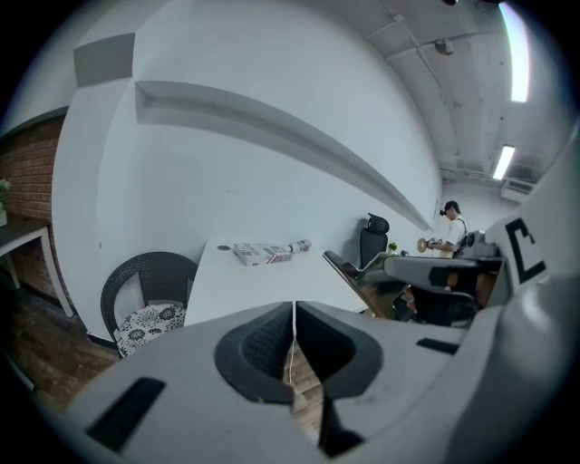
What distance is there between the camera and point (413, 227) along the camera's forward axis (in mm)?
2120

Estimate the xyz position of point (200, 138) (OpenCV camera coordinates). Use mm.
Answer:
(-459, -475, 538)

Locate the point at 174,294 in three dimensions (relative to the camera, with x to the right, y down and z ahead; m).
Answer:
(-0.644, 0.344, 0.579)

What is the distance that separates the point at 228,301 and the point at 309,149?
36.60 inches

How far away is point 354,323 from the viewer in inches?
2.58

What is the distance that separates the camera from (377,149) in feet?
2.974

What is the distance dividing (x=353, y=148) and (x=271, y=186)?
2.007 feet

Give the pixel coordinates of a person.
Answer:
(452, 230)

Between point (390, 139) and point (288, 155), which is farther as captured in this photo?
point (390, 139)

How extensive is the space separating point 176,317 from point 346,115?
5.097 ft

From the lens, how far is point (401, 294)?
0.151 meters

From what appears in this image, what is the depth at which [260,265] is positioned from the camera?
0.578 meters

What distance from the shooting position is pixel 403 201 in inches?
59.91

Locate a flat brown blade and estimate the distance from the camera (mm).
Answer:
(350, 270), 193 mm

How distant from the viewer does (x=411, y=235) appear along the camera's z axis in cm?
216.1

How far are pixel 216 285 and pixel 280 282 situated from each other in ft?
0.737

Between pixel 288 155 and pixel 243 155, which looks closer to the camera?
pixel 243 155

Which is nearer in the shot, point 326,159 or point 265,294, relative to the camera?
point 265,294

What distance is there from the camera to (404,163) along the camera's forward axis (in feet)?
3.893
